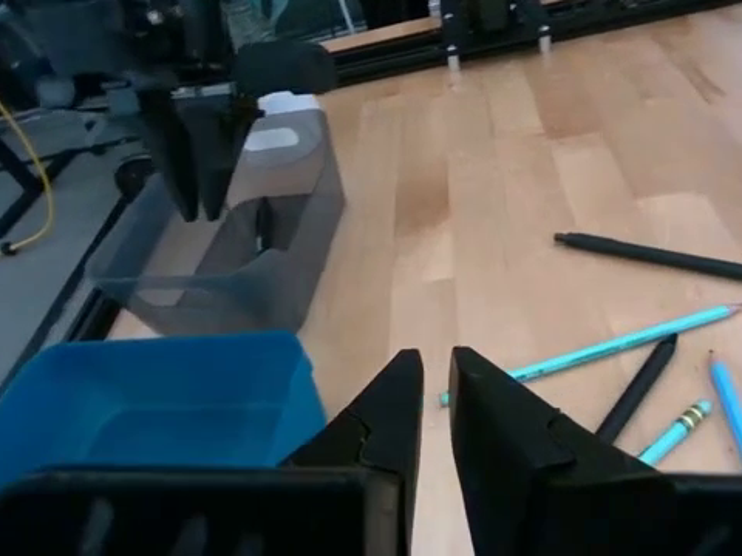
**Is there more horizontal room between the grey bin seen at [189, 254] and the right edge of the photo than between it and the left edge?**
yes

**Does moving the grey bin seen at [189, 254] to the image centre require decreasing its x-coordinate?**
no

